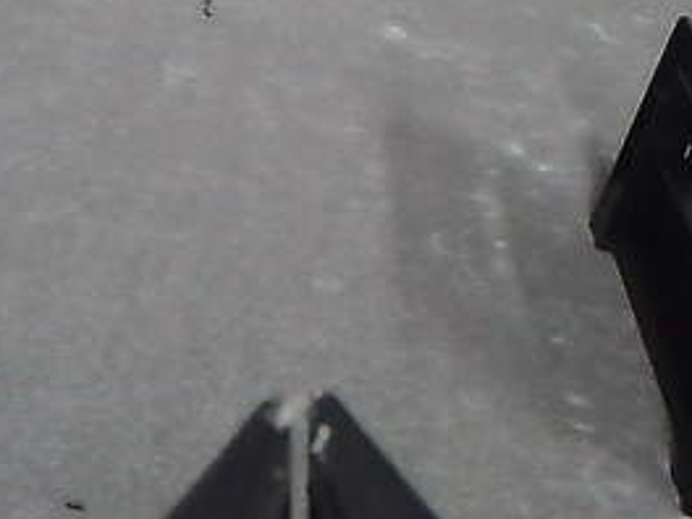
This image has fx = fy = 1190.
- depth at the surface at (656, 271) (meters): 0.36
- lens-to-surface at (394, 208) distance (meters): 0.38
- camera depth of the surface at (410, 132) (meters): 0.42
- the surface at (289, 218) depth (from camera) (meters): 0.36
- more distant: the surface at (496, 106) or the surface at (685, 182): surface at (496, 106)
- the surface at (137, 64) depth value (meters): 0.41
